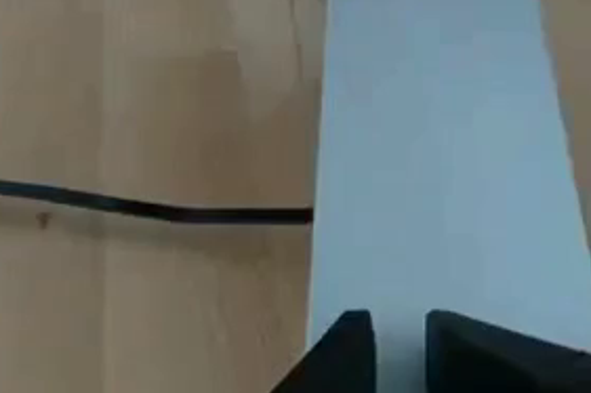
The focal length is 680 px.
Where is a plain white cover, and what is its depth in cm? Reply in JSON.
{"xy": [449, 213], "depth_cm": 12.0}
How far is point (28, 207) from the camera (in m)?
0.17
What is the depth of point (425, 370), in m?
0.10
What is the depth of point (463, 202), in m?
0.12
